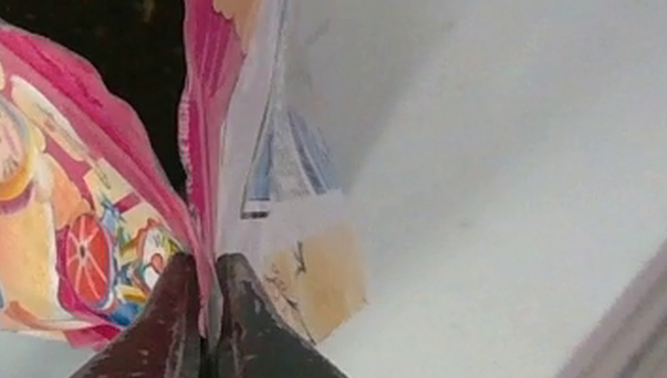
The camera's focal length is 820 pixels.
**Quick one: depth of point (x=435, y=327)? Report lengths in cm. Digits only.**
48.0

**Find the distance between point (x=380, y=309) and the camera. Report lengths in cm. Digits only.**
46.8

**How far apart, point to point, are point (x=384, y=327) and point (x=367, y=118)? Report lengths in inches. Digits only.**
4.7

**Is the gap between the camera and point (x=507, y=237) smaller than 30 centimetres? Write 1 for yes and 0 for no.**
0

